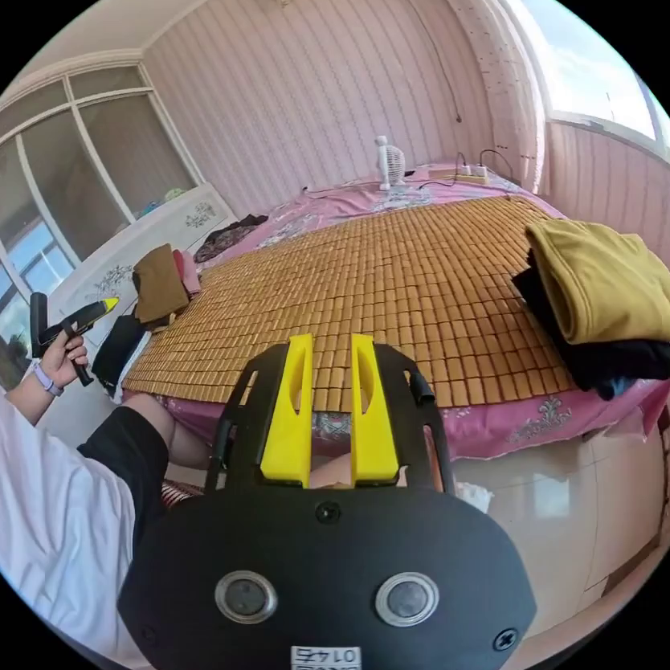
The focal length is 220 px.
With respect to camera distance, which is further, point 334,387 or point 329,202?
point 329,202

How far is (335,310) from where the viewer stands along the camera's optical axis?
0.490 m

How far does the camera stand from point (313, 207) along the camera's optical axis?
49.98 inches

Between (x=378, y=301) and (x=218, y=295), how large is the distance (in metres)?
0.644

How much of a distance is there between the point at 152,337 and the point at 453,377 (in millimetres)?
1097

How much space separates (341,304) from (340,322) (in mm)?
56

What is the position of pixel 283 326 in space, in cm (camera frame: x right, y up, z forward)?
(-11.9, 2.0, 51.5)

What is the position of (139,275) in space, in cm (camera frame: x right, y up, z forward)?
(-86.9, 26.6, 75.5)

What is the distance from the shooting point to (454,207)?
0.691 meters

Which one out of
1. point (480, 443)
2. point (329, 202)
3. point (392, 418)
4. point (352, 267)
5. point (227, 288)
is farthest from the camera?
point (329, 202)

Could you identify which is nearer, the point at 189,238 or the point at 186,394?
the point at 186,394

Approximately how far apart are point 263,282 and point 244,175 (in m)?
1.650

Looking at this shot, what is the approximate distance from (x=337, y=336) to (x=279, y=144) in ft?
6.293

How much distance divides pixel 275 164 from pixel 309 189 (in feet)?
1.250

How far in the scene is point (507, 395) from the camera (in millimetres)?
251

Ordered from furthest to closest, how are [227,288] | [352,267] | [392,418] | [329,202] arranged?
[329,202] → [227,288] → [352,267] → [392,418]

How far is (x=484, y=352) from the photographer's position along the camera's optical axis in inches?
11.99

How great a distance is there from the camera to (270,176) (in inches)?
65.08

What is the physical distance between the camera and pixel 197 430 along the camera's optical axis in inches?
20.46

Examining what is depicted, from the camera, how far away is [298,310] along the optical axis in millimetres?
537

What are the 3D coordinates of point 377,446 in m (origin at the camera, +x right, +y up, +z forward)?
(0.013, -0.034, 0.064)

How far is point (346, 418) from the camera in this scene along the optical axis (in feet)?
1.075

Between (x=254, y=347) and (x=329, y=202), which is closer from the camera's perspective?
(x=254, y=347)
